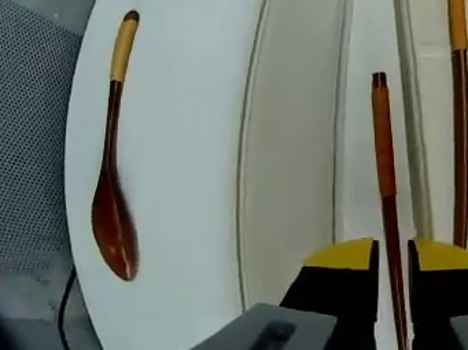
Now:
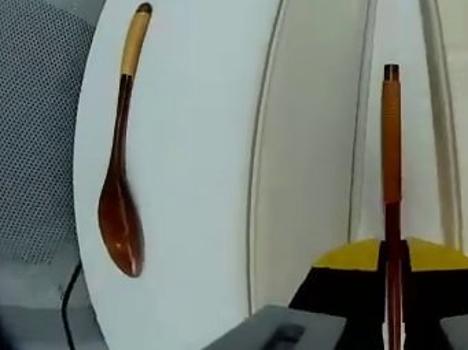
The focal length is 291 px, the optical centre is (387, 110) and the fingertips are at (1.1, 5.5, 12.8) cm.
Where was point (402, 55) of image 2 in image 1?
[377, 57]
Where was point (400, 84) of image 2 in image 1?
[388, 91]
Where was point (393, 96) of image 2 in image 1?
[382, 103]
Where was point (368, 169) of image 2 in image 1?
[350, 171]
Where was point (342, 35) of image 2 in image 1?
[321, 39]
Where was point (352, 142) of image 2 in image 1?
[332, 145]
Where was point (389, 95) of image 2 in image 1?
[378, 102]
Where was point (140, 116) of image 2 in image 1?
[130, 124]
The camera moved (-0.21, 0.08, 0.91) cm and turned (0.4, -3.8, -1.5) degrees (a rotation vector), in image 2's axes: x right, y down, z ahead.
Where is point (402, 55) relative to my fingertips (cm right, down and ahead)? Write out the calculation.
Same point in image 1: (377, 57)
Lens distortion: small
With the camera's turn undone = (377, 57) rotated by (-0.4, 3.8, 1.5) degrees = (398, 59)
Parallax in x = 398 − 402 = -4 px, too small to triangulate
Depth ≈ 14.7 cm
Right of the camera = (x − centre x) × depth ÷ focal length = (402 − 387) × 14.7 ÷ 291 = 0.8 cm
Down from the camera = (y − centre y) × depth ÷ focal length = (55 − 110) × 14.7 ÷ 291 = -2.8 cm
From the fingertips = (right, down, depth) − fingertips = (0.8, -2.8, 14.7) − (1.1, 5.5, 12.8) = (-0.3, -8.3, 1.9) cm
Between the fingers? no
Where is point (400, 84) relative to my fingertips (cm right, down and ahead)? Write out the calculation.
Same point in image 1: (388, 91)
Lens distortion: small
With the camera's turn undone = (388, 91) rotated by (-0.4, 3.8, 1.5) degrees = (408, 93)
Parallax in y = 93 − 84 = 9 px, too small to triangulate
Depth ≈ 13.8 cm
Right of the camera = (x − centre x) × depth ÷ focal length = (400 − 387) × 13.8 ÷ 291 = 0.6 cm
Down from the camera = (y − centre y) × depth ÷ focal length = (84 − 110) × 13.8 ÷ 291 = -1.2 cm
From the fingertips = (right, down, depth) − fingertips = (0.6, -1.2, 13.8) − (1.1, 5.5, 12.8) = (-0.5, -6.7, 1.0) cm
Between the fingers? no
